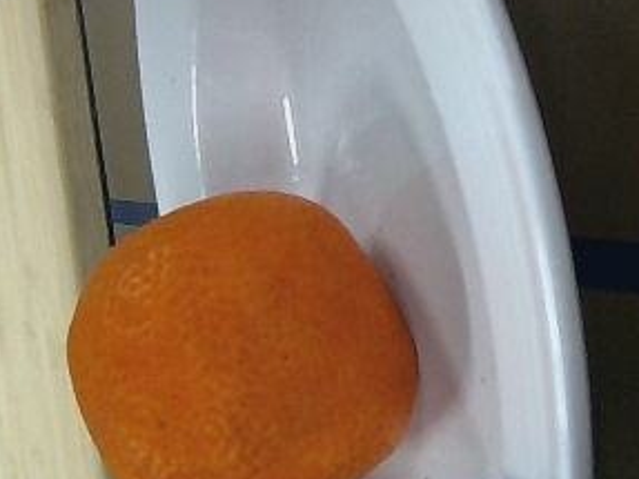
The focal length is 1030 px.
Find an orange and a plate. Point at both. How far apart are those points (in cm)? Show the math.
Orange: pixel (246, 355), depth ≈ 19.1 cm
Plate: pixel (328, 56), depth ≈ 23.0 cm
Gap across the image ≈ 6.1 cm
Depth gap = 23.0 − 19.1 = 3.9 cm
Straight-line distance = √(gap across the image² + depth gap²) = √(6.1² + 3.9²) = 7.2 cm
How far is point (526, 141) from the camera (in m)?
0.117
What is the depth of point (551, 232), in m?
0.116
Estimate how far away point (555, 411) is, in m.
0.116
